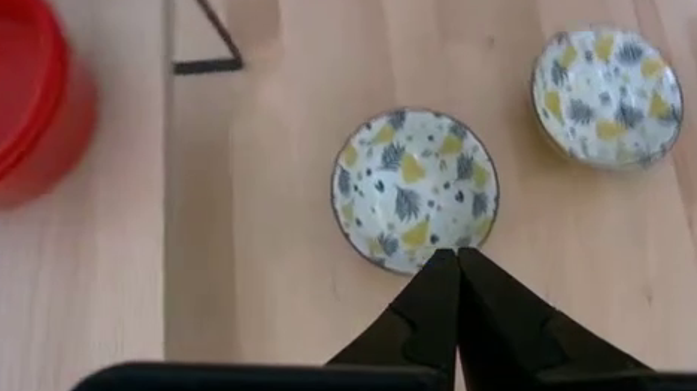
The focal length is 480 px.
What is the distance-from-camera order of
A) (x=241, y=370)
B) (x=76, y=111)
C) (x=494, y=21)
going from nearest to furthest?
(x=241, y=370)
(x=76, y=111)
(x=494, y=21)

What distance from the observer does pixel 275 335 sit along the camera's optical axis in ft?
1.257

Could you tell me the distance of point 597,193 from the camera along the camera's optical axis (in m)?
0.397

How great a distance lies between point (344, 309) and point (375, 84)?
0.193m

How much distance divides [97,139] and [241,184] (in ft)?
0.514

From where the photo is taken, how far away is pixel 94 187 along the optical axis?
0.827 feet

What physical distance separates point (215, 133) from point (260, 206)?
0.074 metres

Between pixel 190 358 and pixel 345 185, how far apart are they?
17.7 centimetres

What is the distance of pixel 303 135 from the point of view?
0.415m

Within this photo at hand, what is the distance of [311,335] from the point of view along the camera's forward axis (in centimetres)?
38.2

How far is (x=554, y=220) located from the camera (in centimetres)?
39.4

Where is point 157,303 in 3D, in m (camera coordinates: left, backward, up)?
(0.089, -0.240, -0.051)

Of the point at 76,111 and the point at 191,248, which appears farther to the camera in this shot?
the point at 191,248

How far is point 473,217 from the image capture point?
0.359m

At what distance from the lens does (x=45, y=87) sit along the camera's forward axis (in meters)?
0.207

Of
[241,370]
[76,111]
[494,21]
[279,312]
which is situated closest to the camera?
[241,370]

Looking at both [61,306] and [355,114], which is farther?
[355,114]

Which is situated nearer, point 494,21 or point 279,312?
point 279,312

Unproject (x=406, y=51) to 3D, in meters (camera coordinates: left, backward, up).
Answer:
(-0.053, -0.430, 0.130)

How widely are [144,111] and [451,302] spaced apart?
0.227 m

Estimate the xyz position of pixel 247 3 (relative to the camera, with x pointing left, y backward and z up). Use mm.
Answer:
(91, -444, 173)

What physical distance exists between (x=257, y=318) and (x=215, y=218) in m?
0.086

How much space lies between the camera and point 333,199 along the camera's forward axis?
0.342 m
